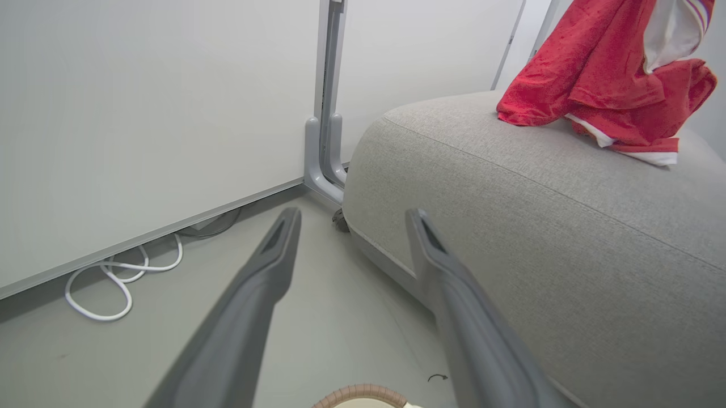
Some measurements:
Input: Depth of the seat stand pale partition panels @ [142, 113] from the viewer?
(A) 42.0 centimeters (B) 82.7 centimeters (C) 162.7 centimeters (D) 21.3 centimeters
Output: (A) 42.0 centimeters
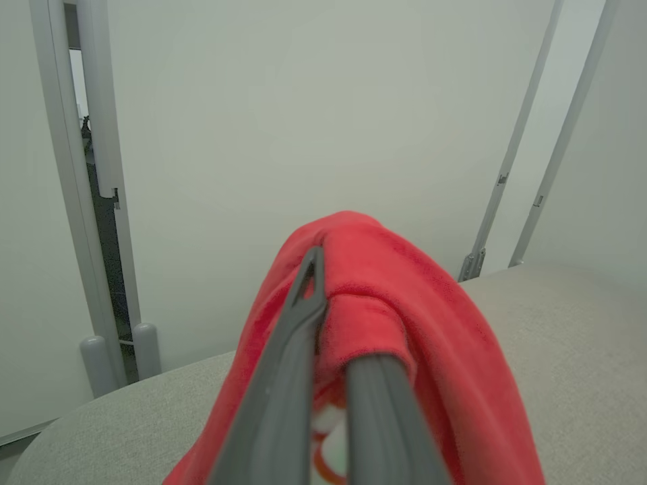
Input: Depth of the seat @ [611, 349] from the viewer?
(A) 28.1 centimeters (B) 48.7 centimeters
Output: (B) 48.7 centimeters
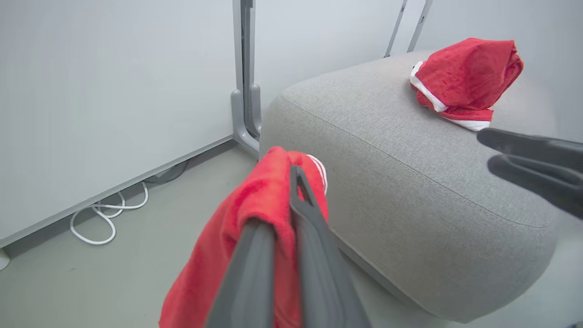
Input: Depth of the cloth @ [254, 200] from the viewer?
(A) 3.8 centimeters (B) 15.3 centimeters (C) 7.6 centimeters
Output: (C) 7.6 centimeters
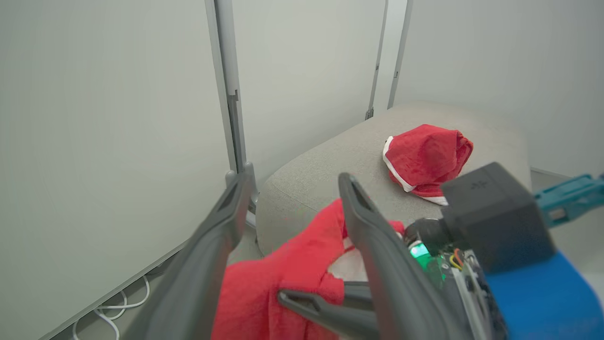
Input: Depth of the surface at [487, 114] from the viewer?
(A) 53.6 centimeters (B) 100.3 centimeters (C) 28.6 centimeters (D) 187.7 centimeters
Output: (B) 100.3 centimeters
